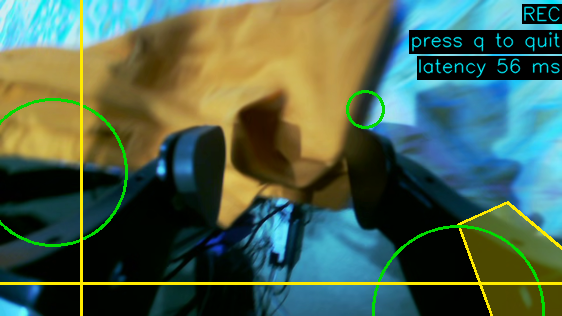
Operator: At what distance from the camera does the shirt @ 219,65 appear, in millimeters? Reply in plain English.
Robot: Roughly 170 mm from the viewpoint.
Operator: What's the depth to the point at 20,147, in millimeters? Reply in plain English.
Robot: 285 mm.
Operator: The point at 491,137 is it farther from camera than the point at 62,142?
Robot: no
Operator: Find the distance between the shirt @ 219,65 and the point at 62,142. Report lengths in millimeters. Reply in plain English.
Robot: I get 220 mm.
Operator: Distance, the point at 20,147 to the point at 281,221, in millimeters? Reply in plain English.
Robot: Roughly 782 mm in a straight line.
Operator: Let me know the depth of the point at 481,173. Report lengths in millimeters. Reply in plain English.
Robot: Approximately 145 mm.
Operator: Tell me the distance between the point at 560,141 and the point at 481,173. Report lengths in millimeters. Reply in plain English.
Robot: The distance is about 42 mm.
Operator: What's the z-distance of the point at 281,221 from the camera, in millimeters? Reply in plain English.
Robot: Estimated at 949 mm.
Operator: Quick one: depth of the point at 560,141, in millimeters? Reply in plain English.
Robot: Approximately 133 mm.
